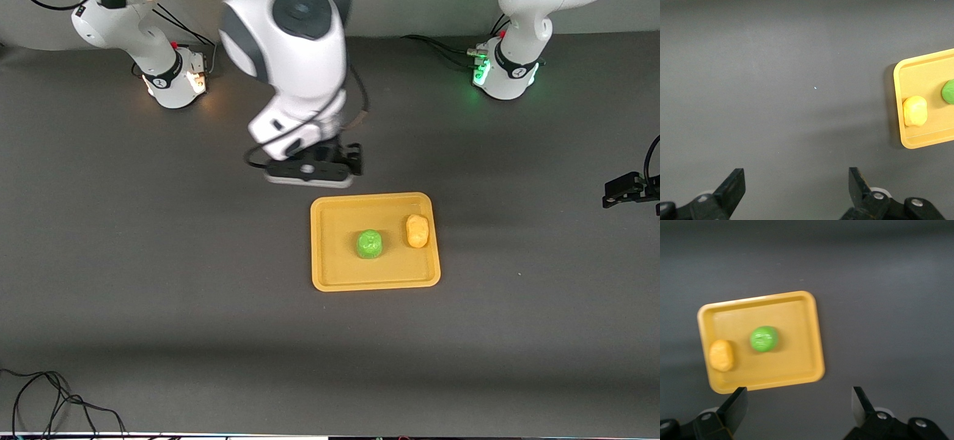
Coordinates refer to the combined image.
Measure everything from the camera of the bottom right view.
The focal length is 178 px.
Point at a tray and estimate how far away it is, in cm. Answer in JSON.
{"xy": [793, 312], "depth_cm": 53.1}
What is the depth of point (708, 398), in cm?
54.4
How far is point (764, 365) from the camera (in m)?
0.54
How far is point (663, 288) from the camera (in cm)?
52.2
